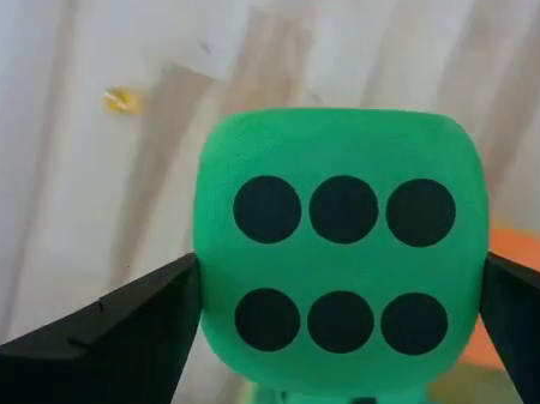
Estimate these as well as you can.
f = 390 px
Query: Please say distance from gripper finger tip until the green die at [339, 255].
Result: 0.5 inches.
